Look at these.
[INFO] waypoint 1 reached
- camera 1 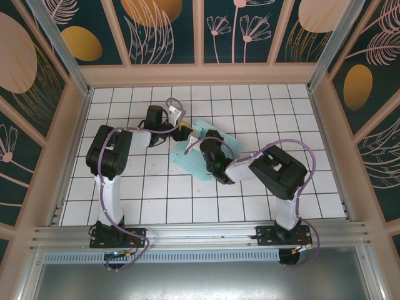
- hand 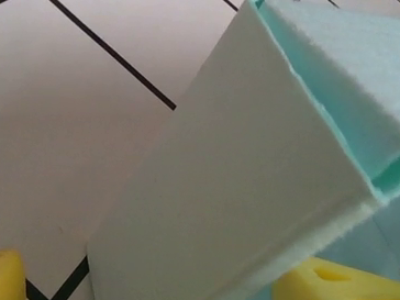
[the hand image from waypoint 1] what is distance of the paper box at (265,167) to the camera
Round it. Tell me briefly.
7 cm, roughly.

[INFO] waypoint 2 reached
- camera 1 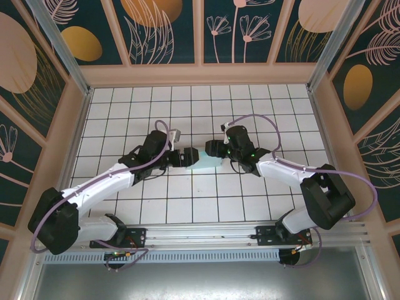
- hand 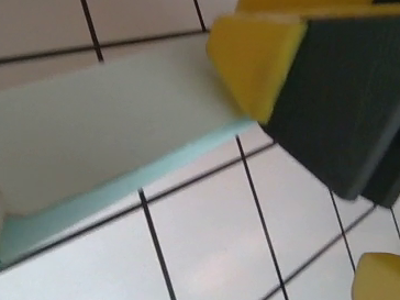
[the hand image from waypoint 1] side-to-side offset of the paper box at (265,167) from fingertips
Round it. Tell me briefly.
Best guess: 2 cm to the right.

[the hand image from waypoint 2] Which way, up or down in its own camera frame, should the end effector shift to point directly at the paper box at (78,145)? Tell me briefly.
Needs to go up.

